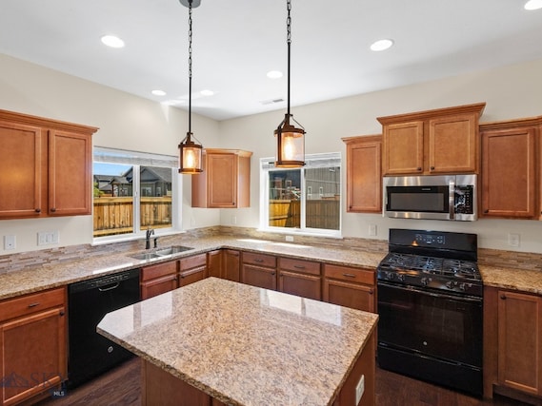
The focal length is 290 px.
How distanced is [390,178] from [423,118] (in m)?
0.62

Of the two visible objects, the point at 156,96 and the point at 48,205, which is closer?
the point at 48,205

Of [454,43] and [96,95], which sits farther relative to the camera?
[96,95]

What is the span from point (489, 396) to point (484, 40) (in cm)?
278

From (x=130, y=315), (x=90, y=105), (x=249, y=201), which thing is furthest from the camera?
(x=249, y=201)

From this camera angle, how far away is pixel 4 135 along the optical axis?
2.19 metres

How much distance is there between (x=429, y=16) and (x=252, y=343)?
2.34 meters

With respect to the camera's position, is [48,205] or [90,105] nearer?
[48,205]

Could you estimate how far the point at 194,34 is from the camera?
2.21m

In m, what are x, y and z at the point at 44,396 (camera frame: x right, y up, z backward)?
(-1.76, -1.51, -2.20)

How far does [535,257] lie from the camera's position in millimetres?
2713

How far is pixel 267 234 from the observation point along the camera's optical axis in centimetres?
424

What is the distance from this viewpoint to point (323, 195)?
394 centimetres

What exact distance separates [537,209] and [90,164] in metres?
3.92

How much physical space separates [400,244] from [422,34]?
1986mm

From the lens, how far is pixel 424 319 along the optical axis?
2.52m

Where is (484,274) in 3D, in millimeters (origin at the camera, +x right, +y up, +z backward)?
(1808, -607, -2570)

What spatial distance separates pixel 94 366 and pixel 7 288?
0.96m

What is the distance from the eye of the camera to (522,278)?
2462mm

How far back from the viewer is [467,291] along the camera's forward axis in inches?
93.3

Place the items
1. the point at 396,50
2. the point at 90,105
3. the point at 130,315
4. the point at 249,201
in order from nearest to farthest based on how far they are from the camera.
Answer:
the point at 130,315 < the point at 396,50 < the point at 90,105 < the point at 249,201

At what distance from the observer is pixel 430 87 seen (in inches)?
124

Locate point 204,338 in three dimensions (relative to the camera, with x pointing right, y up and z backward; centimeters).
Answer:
(-31, -64, -136)
